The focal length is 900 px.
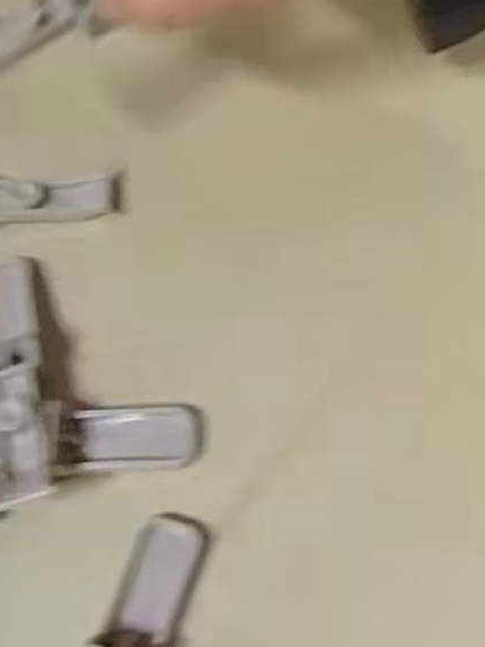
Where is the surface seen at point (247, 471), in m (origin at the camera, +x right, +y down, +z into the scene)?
(0.002, 0.049, 0.299)

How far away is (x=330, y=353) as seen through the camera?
0.318 metres

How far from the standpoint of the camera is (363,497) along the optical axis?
295 mm

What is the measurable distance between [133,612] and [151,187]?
16.0 centimetres

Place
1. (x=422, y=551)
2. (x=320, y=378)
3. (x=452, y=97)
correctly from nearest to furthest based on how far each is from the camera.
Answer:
(x=422, y=551) < (x=320, y=378) < (x=452, y=97)

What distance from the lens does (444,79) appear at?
35.4 cm

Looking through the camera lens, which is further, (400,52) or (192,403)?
(400,52)

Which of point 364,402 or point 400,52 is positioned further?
point 400,52

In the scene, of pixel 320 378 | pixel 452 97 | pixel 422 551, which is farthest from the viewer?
pixel 452 97

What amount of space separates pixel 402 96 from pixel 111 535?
0.200 metres

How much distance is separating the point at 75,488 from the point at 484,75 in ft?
0.722

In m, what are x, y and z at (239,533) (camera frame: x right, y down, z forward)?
(-0.001, 0.068, 0.290)

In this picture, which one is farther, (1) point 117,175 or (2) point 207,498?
(1) point 117,175

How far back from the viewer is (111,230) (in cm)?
34.4

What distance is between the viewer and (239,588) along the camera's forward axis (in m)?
0.281

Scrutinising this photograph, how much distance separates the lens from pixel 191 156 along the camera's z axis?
35.5 cm

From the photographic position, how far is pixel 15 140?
365 mm

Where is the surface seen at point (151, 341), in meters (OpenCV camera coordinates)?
(-0.032, 0.006, 0.325)

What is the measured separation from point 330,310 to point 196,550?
0.099 meters

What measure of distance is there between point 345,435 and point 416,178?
104 millimetres

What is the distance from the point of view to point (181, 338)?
325mm

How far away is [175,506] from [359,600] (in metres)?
0.066

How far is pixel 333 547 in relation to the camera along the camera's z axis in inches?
11.30
